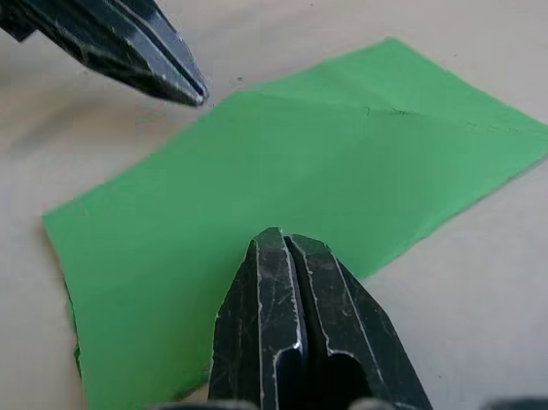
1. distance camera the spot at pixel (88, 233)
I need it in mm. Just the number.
114
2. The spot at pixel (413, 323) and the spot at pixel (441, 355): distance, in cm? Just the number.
0.9
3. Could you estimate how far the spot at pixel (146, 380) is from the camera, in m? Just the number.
0.086
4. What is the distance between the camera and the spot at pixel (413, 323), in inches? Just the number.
3.7
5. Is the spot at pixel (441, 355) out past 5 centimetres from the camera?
yep
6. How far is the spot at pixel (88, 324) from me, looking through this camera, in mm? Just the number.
96
